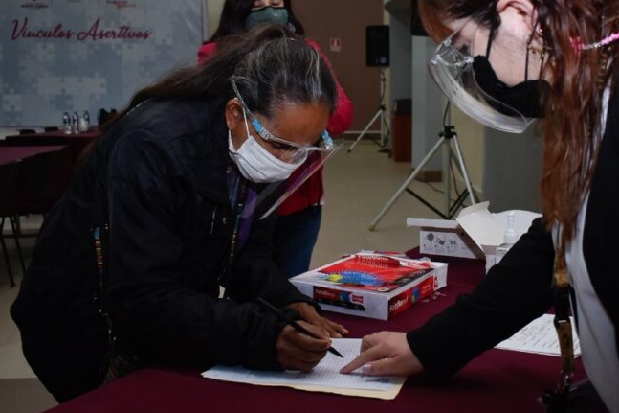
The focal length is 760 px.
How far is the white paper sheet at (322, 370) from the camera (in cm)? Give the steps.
Edges: (202, 372), (402, 383)
True size ≈ 29.5 cm
Apparent size = √((402 − 202)² + (383 − 372)²) = 200 px
Distance from the camera = focal length × true size ÷ apparent size = 760 × 29.5 ÷ 200 = 112.1 cm
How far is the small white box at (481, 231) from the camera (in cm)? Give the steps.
Edges: (407, 218), (516, 241)
True size ≈ 28.0 cm
Apparent size = √((516 − 407)² + (241 − 218)²) = 111 px
Distance from the camera = focal length × true size ÷ apparent size = 760 × 28.0 ÷ 111 = 191.7 cm
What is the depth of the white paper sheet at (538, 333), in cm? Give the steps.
Edges: (498, 344), (580, 354)
True size ≈ 14.2 cm
Apparent size = √((580 − 498)² + (354 − 344)²) = 83 px
Distance from the camera = focal length × true size ÷ apparent size = 760 × 14.2 ÷ 83 = 130.0 cm
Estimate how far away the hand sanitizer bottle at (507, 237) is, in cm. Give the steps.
Edges: (514, 211), (498, 263)
True size ≈ 11.6 cm
Apparent size = √((514 − 498)² + (263 − 211)²) = 54 px
Distance from the camera = focal length × true size ÷ apparent size = 760 × 11.6 ÷ 54 = 163.3 cm
